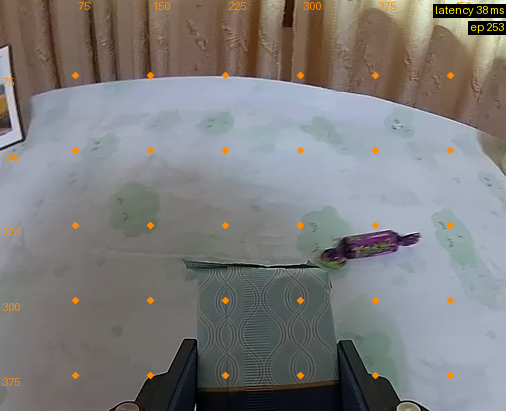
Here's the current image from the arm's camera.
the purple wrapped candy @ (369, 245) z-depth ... 221 millimetres
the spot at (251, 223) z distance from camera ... 244 millimetres
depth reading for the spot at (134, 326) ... 171 millimetres
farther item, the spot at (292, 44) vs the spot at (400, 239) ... The spot at (292, 44)
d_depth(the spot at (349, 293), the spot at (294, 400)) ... 108 millimetres
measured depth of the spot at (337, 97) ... 414 millimetres
